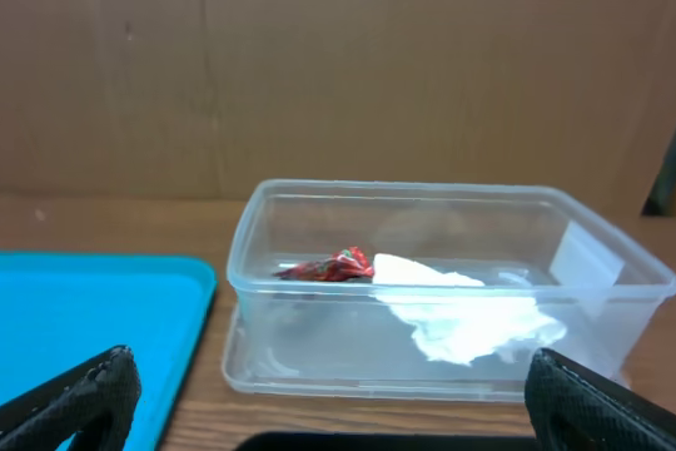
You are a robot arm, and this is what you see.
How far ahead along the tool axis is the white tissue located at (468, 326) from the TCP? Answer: 6.8 inches
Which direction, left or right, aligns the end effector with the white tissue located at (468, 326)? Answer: Right
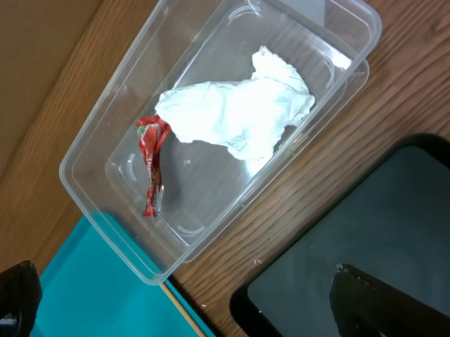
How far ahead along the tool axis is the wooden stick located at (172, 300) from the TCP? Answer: 9.2 inches
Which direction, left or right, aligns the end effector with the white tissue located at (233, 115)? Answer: Right
